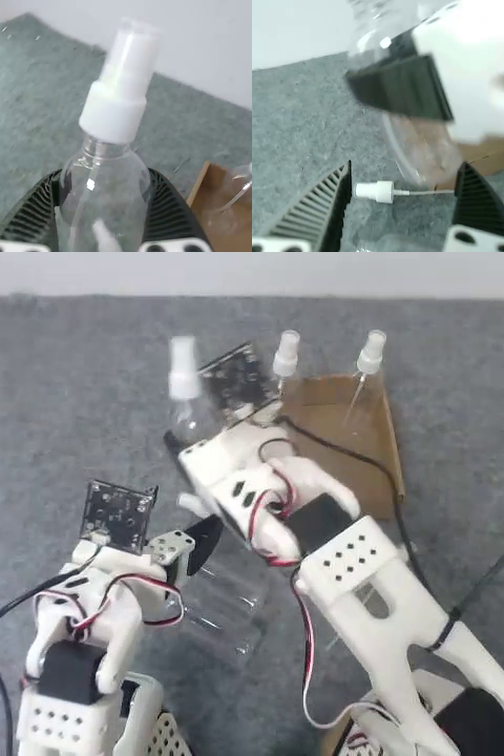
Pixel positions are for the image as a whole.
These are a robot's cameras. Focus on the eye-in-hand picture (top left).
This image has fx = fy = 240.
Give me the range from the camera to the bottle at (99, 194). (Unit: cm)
Around 10.5 centimetres.
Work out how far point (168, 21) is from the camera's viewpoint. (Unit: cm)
Approximately 41.8 centimetres.
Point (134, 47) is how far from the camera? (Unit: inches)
3.3 inches.
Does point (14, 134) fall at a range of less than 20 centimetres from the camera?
no
